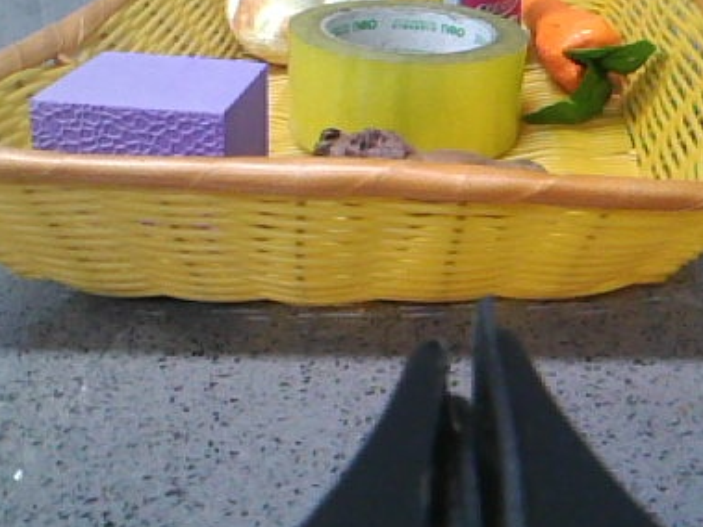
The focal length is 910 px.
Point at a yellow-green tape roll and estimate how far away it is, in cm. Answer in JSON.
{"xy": [405, 75], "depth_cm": 37.5}
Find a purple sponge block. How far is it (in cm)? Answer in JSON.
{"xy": [151, 101], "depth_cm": 28.7}
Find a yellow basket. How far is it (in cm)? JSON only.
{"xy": [421, 231], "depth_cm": 26.4}
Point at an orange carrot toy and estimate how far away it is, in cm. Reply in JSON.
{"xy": [577, 41], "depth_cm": 46.2}
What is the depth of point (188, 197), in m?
0.251
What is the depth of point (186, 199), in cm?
25.2
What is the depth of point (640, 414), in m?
0.258
